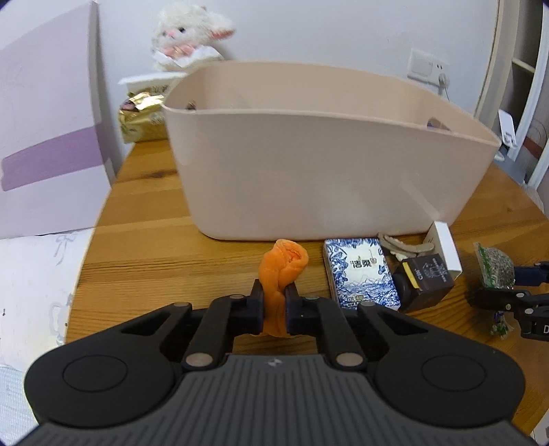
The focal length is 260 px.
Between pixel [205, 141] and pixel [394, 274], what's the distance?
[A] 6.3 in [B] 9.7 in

[A]

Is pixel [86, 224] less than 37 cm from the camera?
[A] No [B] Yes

[A]

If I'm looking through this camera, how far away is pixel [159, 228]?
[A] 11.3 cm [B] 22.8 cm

[B]

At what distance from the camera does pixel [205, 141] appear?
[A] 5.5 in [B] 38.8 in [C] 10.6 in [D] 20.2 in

[A]

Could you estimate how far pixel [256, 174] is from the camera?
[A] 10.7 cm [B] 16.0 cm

[B]

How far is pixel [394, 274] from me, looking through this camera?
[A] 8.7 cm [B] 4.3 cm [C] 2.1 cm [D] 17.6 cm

[D]

